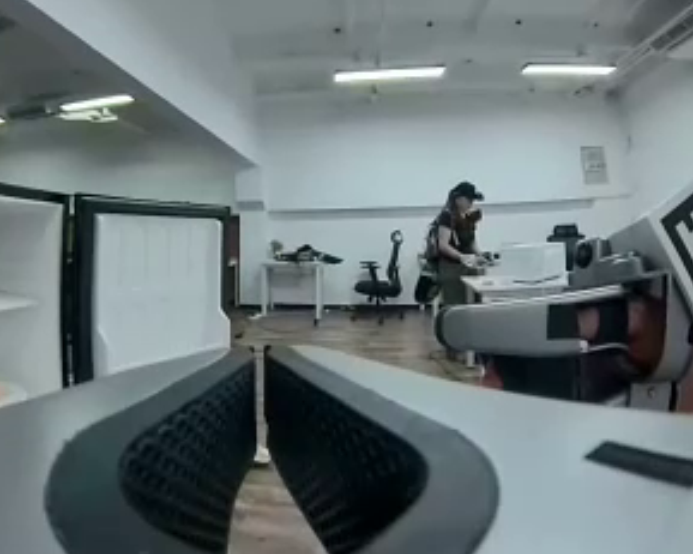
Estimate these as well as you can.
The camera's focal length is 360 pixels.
Operator: Tell me which of the point at (401, 288) and the point at (226, 70) sits nearer to the lens.
Robot: The point at (226, 70) is closer.
Operator: Work out how far the point at (284, 265) is from the camera's viewpoint.
Robot: That's 5.11 m.
Operator: Of the point at (238, 3) and the point at (308, 303), which one is farther from the camera?
Robot: The farther one is the point at (308, 303).
Operator: Please tell me the depth of the point at (260, 128) as seen from the camera.
Robot: Estimated at 4.79 m.
Operator: distance from camera to the point at (567, 159)?
Robot: 5.01 m.
Operator: Could you tell me how far apart the point at (238, 3) and the point at (567, 159) really are?
Robot: It comes to 5.00 m.
